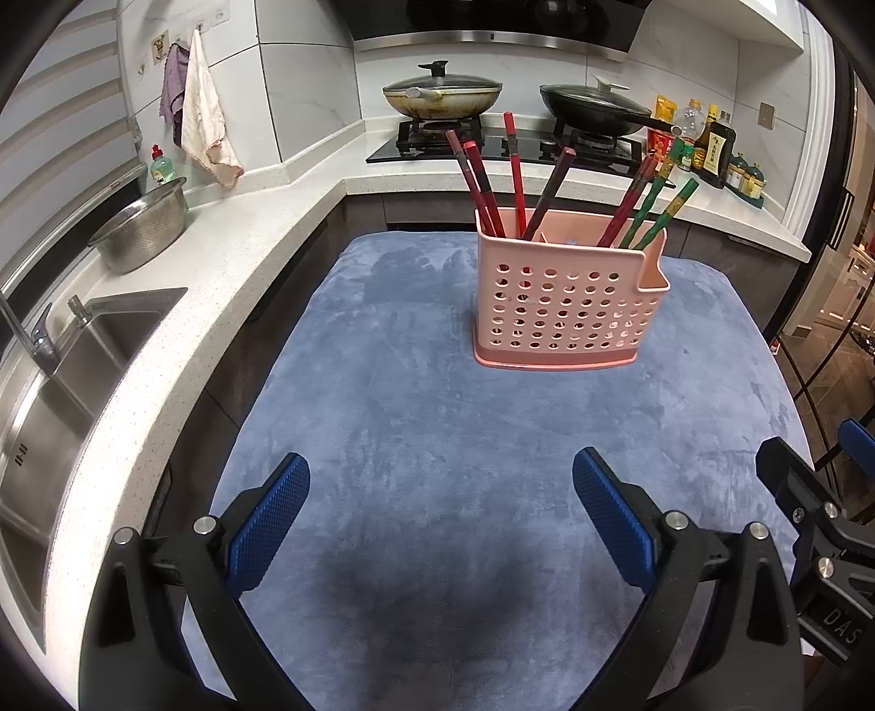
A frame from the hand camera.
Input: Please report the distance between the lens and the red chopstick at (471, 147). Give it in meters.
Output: 0.171 m.
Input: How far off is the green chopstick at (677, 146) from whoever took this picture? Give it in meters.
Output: Somewhere near 0.168 m.
